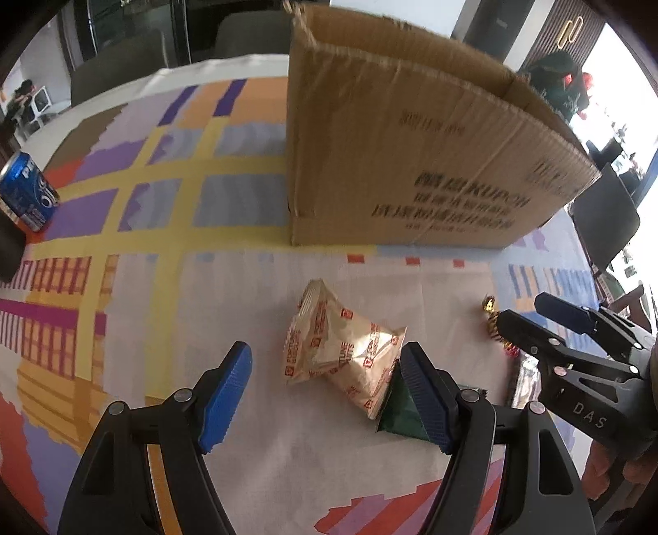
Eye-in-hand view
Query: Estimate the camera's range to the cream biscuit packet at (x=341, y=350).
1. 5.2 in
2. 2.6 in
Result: 1.
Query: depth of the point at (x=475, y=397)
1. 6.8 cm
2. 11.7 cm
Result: 1.
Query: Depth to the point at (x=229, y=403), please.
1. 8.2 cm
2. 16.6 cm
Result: 1.
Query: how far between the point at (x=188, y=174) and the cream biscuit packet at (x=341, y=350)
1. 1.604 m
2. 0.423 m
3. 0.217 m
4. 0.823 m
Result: 3.
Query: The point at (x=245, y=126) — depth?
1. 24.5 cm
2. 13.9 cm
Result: 1.
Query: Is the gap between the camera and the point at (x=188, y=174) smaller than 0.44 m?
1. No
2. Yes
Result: 2.
